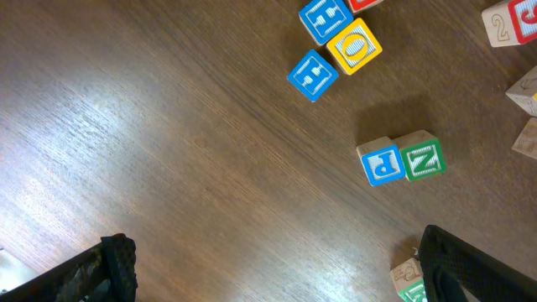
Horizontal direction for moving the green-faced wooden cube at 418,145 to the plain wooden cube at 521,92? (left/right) Right.
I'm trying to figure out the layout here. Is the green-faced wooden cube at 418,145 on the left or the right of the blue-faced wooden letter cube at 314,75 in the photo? Right.
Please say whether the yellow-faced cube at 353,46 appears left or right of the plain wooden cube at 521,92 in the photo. Left.
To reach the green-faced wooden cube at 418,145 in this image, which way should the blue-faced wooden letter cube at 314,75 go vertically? Down.
